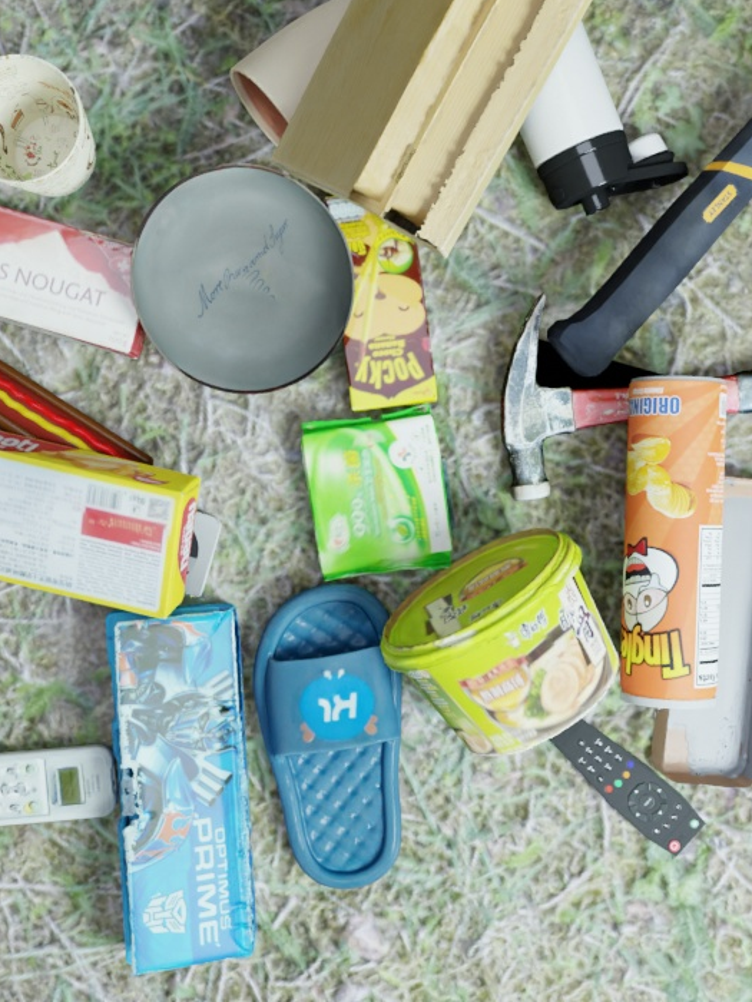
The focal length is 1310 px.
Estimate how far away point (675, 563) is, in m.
0.828
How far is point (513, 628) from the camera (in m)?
0.813
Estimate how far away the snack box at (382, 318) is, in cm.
90.9
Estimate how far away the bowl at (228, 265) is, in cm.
88.5
